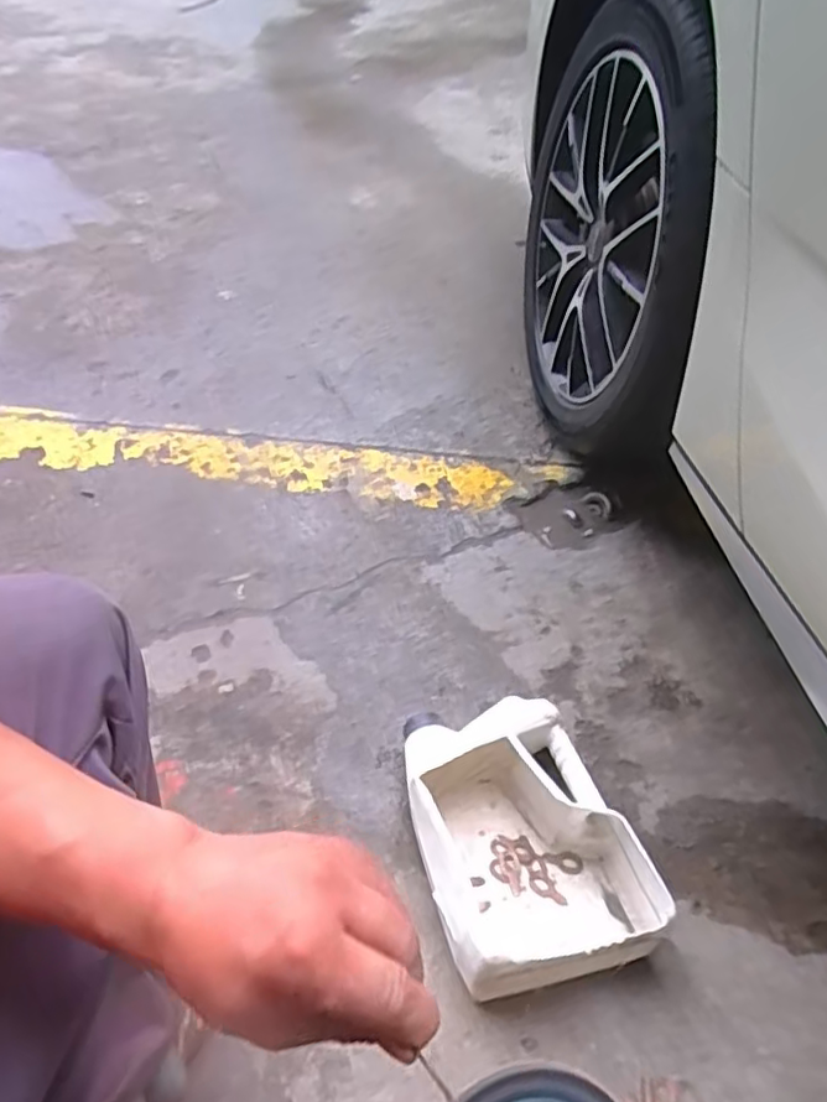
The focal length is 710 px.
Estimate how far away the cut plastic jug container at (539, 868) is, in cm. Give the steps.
Edges: (500, 700), (582, 977)
Actual span ≈ 31.1 cm
Span in the image = √((582 - 500)² + (977 - 700)²) = 289 px
Distance = focal length · actual span / span in the image = 710 · 31.1 / 289 = 76.4 cm
